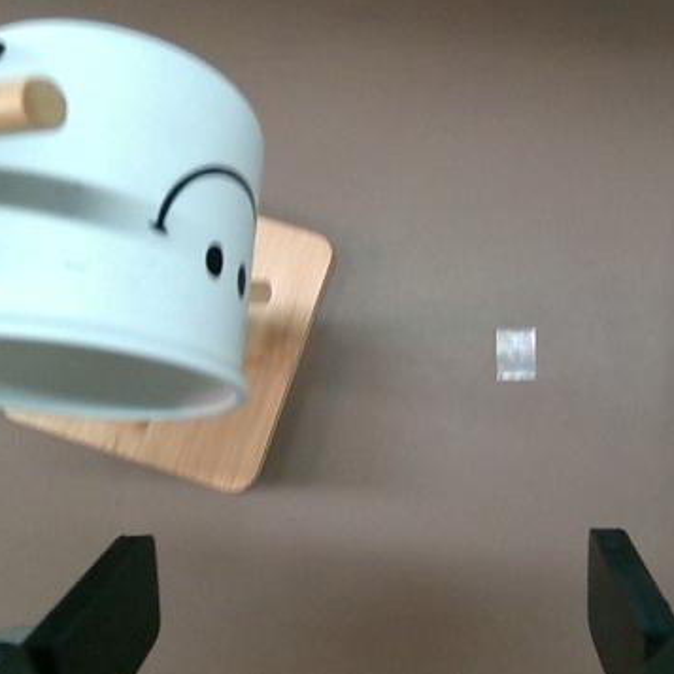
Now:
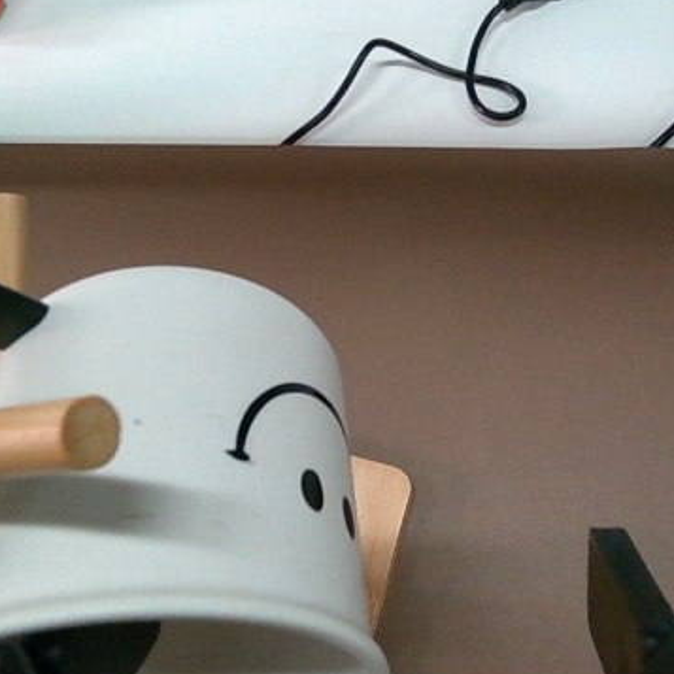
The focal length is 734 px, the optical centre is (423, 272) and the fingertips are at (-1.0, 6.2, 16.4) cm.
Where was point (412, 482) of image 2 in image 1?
[334, 249]
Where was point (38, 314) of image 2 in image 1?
out of view
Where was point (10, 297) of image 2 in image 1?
out of view
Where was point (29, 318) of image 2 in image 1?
out of view
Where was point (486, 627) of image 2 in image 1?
[390, 372]
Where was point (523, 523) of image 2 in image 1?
[430, 290]
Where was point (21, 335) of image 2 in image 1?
out of view
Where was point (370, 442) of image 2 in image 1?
[298, 211]
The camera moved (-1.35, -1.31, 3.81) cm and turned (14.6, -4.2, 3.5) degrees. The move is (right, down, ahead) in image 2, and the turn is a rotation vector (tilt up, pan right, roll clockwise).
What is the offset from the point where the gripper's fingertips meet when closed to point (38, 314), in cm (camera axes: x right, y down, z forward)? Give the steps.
Same point in image 1: out of view, so can't triangulate
Depth: about 15.1 cm
Right of the camera = (x - centre x) * depth / focal length = (38 - 423) * 15.1 / 734 = -7.9 cm
Down from the camera = (y - centre y) * depth / focal length = (314 - 272) * 15.1 / 734 = 0.9 cm
From the fingertips = (right, down, depth) - fingertips = (-7.9, 0.9, 15.1) - (-1.0, 6.2, 16.4) = (-6.9, -5.3, -1.3) cm
Is that point where the fingertips would close? no
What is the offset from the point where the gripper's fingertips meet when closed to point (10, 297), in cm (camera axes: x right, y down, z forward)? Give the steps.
Same point in image 1: out of view, so can't triangulate
Depth: about 14.6 cm
Right of the camera = (x - centre x) * depth / focal length = (10 - 423) * 14.6 / 734 = -8.2 cm
Down from the camera = (y - centre y) * depth / focal length = (297 - 272) * 14.6 / 734 = 0.5 cm
From the fingertips = (right, down, depth) - fingertips = (-8.2, 0.5, 14.6) - (-1.0, 6.2, 16.4) = (-7.2, -5.7, -1.8) cm
Is that point where the fingertips would close? no
